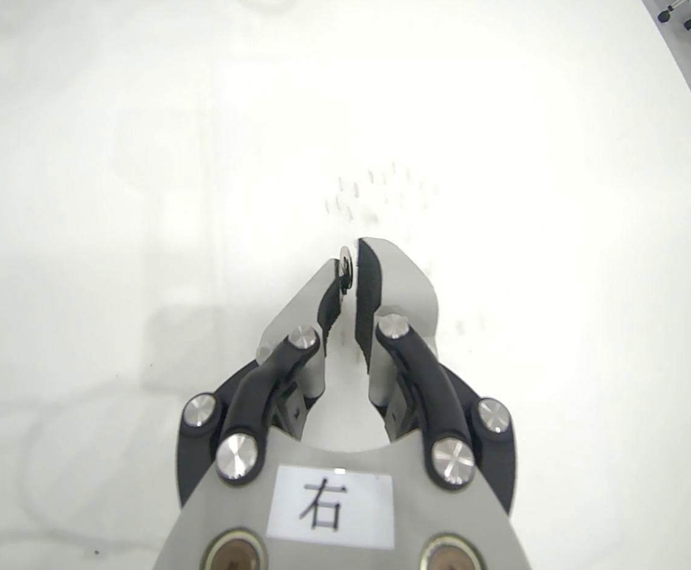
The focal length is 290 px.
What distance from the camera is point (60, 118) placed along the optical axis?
129mm

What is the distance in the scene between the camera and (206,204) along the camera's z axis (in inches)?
5.50

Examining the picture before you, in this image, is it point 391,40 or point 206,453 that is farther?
point 391,40

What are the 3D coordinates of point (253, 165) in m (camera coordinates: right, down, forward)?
(-0.047, -0.063, 0.145)

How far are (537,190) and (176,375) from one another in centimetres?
22.4

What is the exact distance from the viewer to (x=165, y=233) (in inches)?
5.31

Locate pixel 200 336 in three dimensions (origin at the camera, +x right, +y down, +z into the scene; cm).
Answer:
(-6.7, 2.4, 13.4)

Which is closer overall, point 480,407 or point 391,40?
point 480,407

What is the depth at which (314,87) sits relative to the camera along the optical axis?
0.510 feet

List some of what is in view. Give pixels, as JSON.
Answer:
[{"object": "small dark key", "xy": [344, 266]}]

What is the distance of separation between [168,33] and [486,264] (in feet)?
0.740

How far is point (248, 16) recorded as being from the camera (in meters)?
0.152

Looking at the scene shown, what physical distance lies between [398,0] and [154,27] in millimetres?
156

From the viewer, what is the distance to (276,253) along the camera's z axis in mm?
143

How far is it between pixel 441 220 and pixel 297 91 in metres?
0.110

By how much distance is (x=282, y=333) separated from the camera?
84 millimetres

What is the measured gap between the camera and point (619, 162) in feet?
0.636
